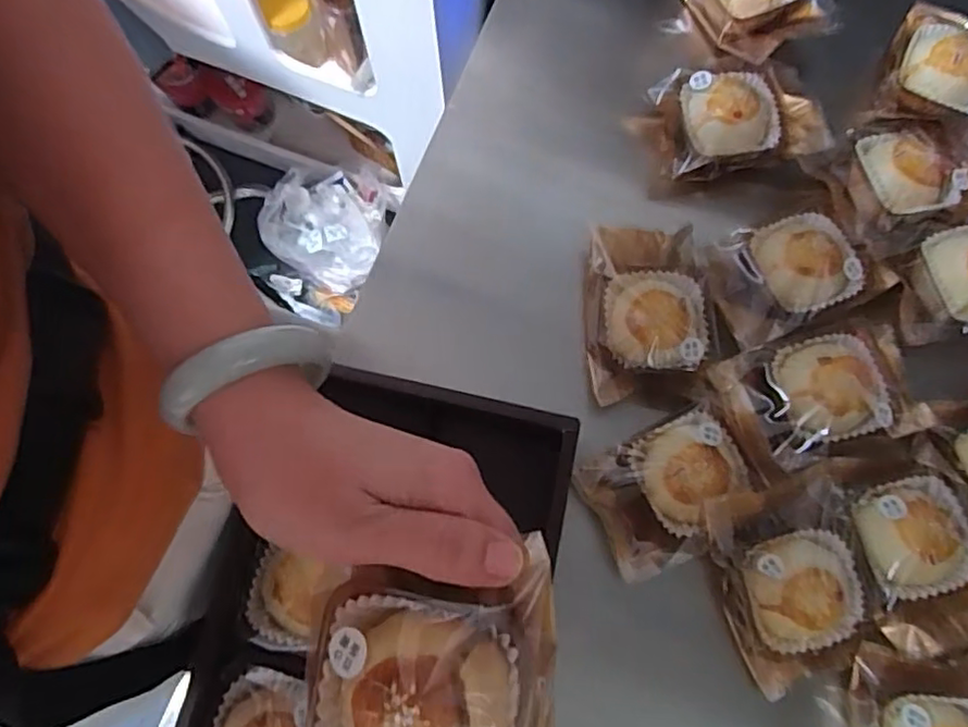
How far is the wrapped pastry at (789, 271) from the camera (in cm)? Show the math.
Endpoints: (732, 337), (891, 270)
True span ≈ 11.4 cm
Span in pixels = √((891 - 732)² + (337 - 270)²) = 173 px
Focal length ≈ 670 px
Depth = focal length · true span / span in pixels = 670 · 11.4 / 173 = 44.2 cm
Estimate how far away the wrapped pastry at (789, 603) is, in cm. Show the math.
Endpoints: (742, 494), (785, 694)
True span ≈ 11.8 cm
Span in pixels = √((785 - 742)² + (694 - 494)²) = 205 px
Depth = focal length · true span / span in pixels = 670 · 11.8 / 205 = 38.6 cm
